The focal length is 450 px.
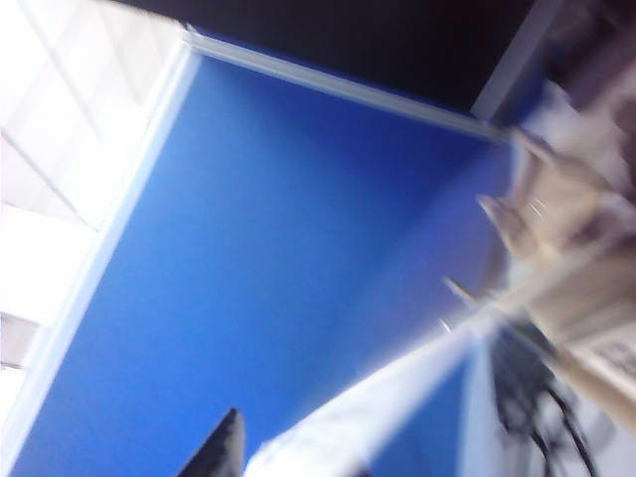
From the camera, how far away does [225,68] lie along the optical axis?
57.5 cm

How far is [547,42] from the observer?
9.76 inches

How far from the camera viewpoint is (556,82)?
0.382 meters

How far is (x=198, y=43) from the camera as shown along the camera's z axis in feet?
1.860

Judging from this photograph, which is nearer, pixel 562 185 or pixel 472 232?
pixel 562 185

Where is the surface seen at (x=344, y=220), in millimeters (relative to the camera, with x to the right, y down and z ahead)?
(24, -20, 533)

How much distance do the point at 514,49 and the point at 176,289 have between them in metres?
0.375

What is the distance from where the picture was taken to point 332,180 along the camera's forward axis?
0.549 metres

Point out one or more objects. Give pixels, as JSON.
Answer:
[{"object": "white page", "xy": [377, 417]}]

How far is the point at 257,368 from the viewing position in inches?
18.09

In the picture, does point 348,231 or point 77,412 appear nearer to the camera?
point 77,412

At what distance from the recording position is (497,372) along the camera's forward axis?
429 mm

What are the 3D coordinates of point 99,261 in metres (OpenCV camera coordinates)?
(-0.228, 0.025, 0.463)

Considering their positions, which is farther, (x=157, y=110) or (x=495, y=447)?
(x=157, y=110)

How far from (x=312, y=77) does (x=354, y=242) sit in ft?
0.738

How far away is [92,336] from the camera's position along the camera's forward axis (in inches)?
17.51

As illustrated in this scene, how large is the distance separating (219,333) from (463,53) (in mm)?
345

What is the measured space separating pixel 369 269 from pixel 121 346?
0.270m
